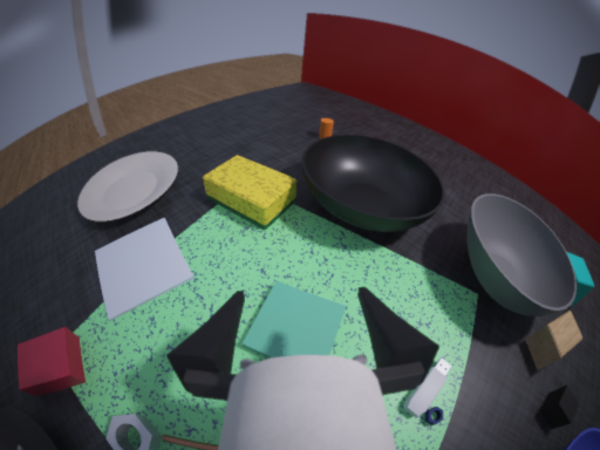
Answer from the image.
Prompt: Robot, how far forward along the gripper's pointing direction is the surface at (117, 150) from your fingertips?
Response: 0.278 m

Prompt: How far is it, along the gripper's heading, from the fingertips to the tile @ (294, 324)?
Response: 0.031 m

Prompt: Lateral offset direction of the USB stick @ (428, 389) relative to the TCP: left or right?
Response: right

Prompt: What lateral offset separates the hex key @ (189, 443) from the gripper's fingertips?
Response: left: 0.072 m

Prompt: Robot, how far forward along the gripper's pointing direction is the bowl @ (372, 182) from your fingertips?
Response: 0.209 m

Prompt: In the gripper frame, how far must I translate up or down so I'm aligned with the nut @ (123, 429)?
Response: down: 0.084 m

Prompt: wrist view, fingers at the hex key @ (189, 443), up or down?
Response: down

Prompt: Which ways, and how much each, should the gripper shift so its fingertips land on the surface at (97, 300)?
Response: left: 0.184 m, down: 0.046 m, forward: 0.033 m

